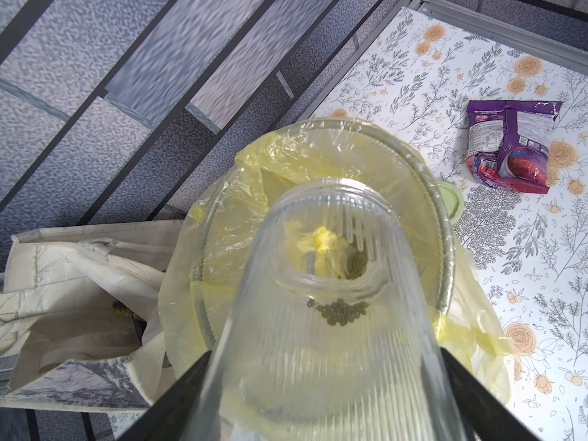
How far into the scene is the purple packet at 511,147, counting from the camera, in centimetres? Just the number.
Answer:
34.6
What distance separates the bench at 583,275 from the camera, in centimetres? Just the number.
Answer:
30.7
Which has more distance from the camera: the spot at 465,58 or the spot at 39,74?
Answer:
spot at 465,58
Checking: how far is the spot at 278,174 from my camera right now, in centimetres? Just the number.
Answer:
25.2
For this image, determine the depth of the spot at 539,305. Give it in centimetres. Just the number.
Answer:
32.1
